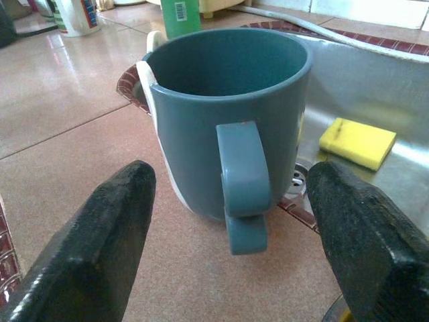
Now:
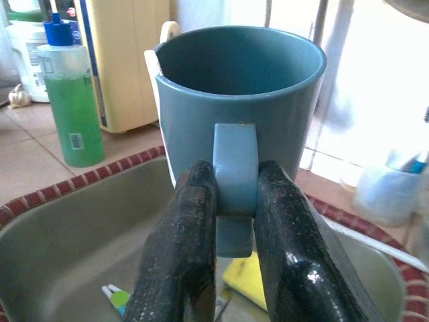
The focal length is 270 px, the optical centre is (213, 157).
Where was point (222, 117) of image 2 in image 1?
moved
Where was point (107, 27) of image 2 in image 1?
out of view
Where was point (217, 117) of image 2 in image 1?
moved
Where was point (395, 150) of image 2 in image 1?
out of view
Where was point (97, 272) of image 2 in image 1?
hidden
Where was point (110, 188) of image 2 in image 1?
hidden
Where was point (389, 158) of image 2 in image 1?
out of view
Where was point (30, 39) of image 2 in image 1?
out of view
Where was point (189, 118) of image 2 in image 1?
moved
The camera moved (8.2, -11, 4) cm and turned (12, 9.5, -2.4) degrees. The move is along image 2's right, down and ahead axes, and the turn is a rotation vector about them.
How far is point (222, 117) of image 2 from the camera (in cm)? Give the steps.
Same point in image 1: it moved, so can't triangulate
Estimated depth: about 9.8 cm
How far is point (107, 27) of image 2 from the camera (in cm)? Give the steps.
Same point in image 1: out of view, so can't triangulate
Estimated depth: about 39.9 cm
